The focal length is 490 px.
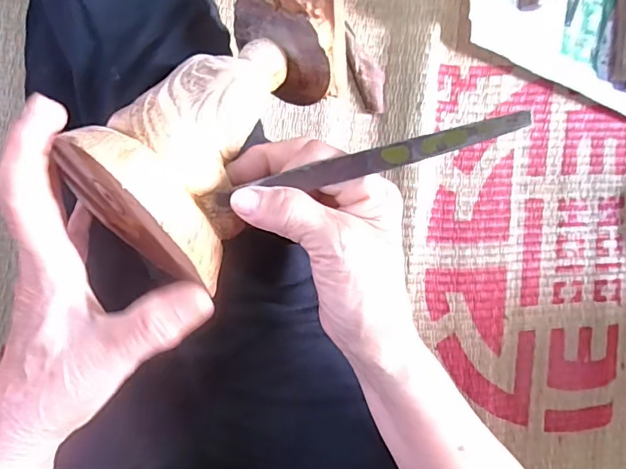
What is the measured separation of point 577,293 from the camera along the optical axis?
0.539 meters

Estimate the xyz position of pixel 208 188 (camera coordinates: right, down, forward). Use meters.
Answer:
(-0.054, -0.024, 0.254)

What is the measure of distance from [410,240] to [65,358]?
35.0 cm

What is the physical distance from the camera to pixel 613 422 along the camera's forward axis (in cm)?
55.0

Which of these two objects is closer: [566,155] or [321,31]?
[321,31]

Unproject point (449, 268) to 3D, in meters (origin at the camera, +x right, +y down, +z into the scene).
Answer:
(0.143, 0.036, 0.518)

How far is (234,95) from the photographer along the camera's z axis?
266 millimetres

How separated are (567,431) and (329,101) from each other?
436 millimetres

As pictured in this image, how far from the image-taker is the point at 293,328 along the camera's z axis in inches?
12.99

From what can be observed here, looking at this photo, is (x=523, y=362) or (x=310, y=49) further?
(x=523, y=362)

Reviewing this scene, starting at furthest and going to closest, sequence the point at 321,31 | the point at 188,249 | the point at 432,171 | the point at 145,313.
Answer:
the point at 432,171 → the point at 321,31 → the point at 188,249 → the point at 145,313

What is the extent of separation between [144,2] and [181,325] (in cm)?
21.9

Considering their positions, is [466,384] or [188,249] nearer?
[188,249]

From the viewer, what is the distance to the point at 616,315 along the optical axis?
0.543m

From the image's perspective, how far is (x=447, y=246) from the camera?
517 mm

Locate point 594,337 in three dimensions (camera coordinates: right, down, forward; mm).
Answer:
(307, 112, 544)

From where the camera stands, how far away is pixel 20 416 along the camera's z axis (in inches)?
8.63

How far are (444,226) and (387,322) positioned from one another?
0.281 m

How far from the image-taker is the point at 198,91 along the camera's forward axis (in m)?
0.264

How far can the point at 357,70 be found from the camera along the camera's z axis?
1.582 ft

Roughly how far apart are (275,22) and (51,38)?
18.0 centimetres

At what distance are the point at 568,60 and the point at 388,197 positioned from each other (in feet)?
1.269

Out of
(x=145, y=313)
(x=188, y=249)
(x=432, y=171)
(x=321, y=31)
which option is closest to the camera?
(x=145, y=313)
